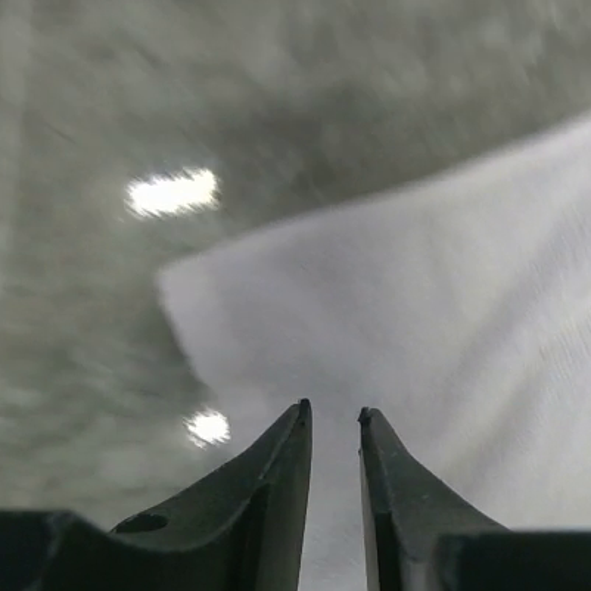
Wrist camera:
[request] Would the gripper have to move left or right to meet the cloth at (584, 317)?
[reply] Right
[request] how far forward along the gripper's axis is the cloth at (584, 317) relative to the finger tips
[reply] 0.063 m
